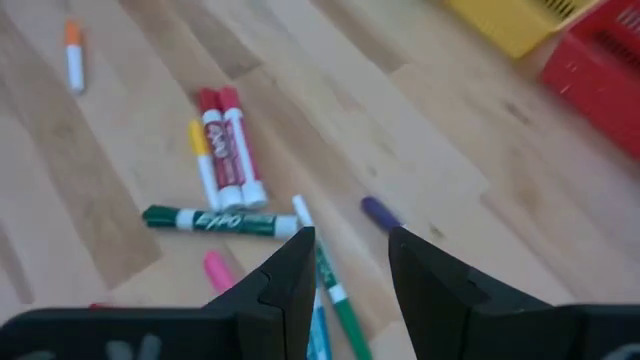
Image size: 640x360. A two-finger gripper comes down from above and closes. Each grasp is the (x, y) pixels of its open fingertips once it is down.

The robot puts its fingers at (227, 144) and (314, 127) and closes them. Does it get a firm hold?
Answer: No

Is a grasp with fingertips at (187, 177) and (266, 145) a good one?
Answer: Yes

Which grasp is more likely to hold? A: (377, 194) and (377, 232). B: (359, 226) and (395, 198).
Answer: B

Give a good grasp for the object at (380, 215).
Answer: [[362, 225], [392, 200]]

